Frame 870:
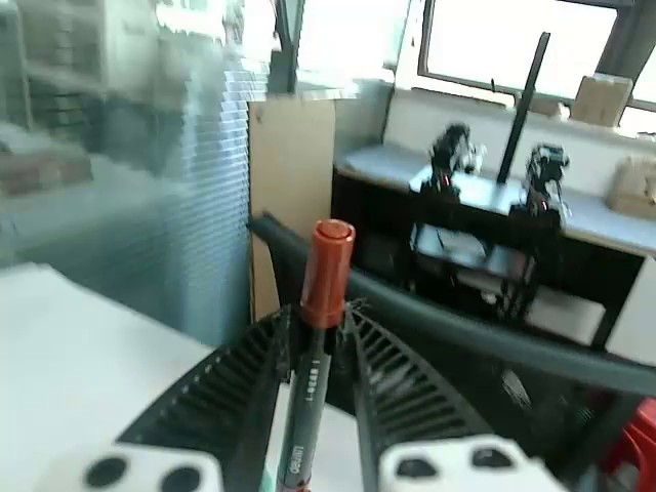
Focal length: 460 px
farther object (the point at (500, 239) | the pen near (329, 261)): the point at (500, 239)
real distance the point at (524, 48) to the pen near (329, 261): 1.97 metres
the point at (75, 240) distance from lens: 0.85 metres
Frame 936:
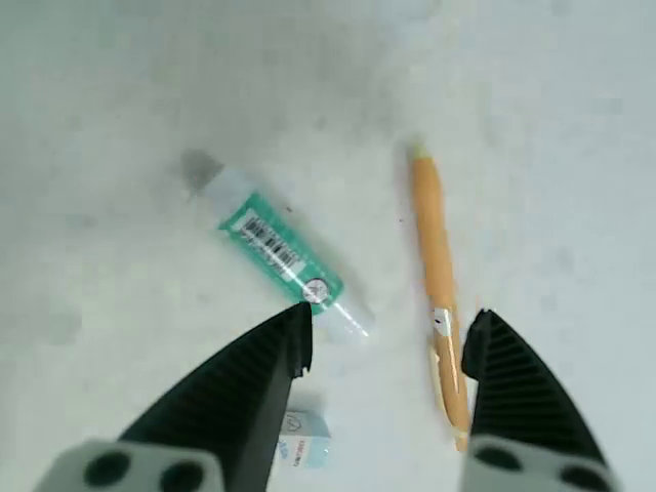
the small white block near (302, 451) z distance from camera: 0.18 metres
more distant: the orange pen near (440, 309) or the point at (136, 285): the orange pen near (440, 309)
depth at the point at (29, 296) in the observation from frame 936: 0.16 metres
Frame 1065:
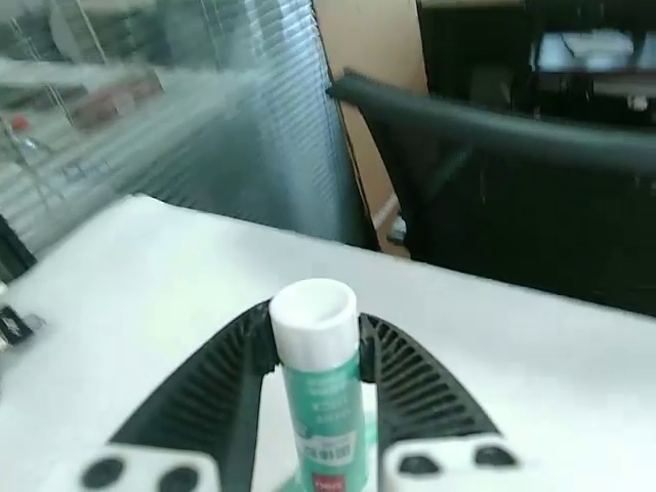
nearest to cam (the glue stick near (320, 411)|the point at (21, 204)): the glue stick near (320, 411)
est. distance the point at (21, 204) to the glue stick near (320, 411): 0.71 metres
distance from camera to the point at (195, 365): 0.10 metres
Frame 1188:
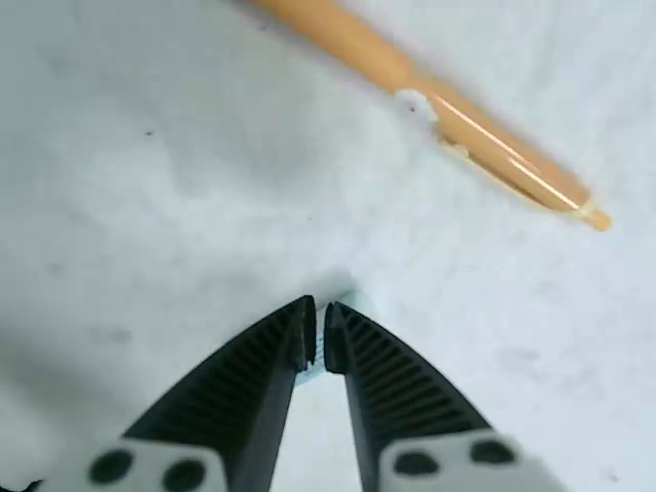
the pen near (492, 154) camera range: 0.14 metres
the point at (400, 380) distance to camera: 0.10 metres
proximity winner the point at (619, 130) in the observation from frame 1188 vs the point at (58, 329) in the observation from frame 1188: the point at (619, 130) in the observation from frame 1188
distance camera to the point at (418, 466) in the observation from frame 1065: 0.07 metres
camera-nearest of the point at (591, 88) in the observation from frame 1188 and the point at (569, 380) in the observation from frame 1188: the point at (591, 88) in the observation from frame 1188
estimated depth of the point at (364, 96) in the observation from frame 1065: 0.44 metres
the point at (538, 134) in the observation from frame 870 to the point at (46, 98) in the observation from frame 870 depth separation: 1.03 metres
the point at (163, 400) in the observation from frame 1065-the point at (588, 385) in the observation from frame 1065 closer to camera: the point at (163, 400) in the observation from frame 1065
